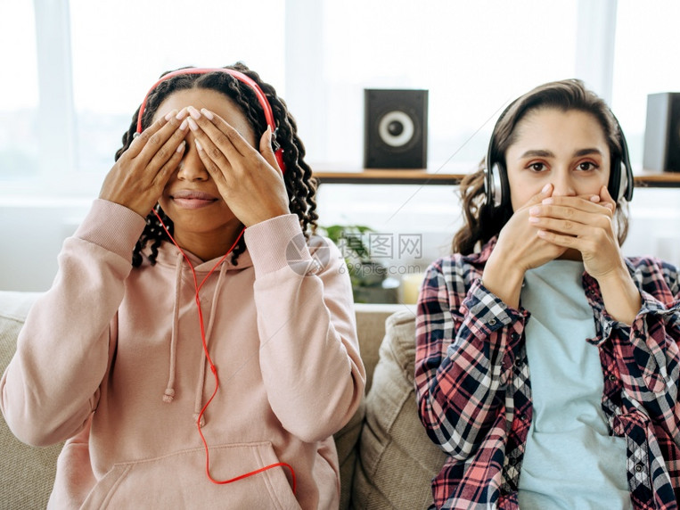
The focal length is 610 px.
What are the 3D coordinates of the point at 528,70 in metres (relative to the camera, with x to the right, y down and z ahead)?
(0.57, -0.55, 1.81)

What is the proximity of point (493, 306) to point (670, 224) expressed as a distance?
5.93 ft

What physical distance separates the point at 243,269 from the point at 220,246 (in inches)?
2.3

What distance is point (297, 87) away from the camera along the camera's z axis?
255cm

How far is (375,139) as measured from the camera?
6.68ft

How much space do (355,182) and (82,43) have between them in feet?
4.99

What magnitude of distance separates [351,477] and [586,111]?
82 centimetres

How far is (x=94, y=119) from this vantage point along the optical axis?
2.73m

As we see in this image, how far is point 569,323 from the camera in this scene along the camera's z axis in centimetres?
107

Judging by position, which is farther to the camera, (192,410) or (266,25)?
(266,25)

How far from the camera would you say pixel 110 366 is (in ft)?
3.21

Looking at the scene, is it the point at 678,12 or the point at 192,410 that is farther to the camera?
the point at 678,12

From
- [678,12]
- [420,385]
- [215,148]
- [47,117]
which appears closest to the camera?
[215,148]

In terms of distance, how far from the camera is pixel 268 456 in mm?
920

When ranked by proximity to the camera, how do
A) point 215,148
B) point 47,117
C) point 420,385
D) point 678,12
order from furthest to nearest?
point 47,117
point 678,12
point 420,385
point 215,148

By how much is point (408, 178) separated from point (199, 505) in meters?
1.32

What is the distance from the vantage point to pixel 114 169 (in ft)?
3.03

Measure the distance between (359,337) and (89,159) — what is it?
1984mm

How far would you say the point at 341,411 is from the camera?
3.03 feet

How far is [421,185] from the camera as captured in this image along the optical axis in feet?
6.57

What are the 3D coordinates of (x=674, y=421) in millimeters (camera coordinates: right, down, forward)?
(540, 269, 970)

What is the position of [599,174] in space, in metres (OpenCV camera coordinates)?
(0.45, -0.14, 1.05)
